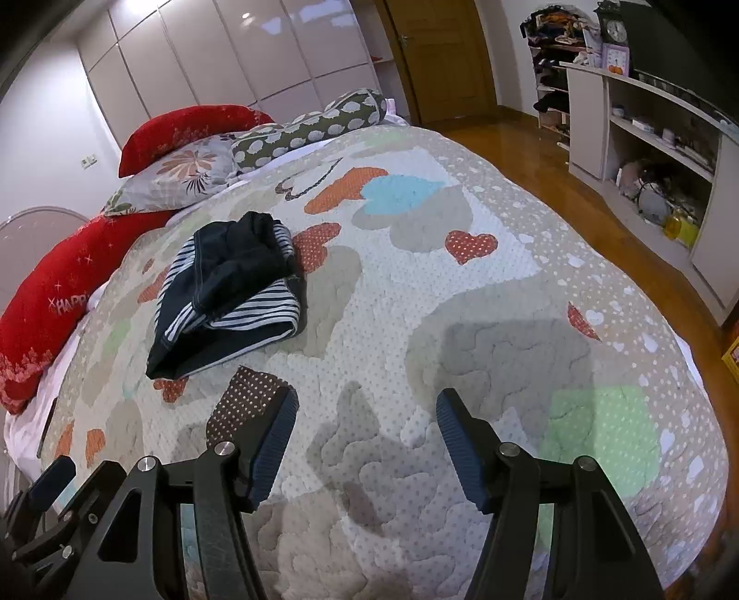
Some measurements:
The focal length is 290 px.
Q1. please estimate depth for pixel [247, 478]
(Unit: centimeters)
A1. ~6.4 centimeters

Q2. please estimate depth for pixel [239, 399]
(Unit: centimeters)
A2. ~18.6 centimeters

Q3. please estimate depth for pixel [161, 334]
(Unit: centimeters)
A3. ~19.6 centimeters

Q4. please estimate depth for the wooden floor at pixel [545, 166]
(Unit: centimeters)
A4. ~127.0 centimeters

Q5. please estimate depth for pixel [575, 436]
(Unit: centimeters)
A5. ~10.6 centimeters

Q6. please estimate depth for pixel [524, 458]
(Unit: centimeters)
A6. ~6.6 centimeters

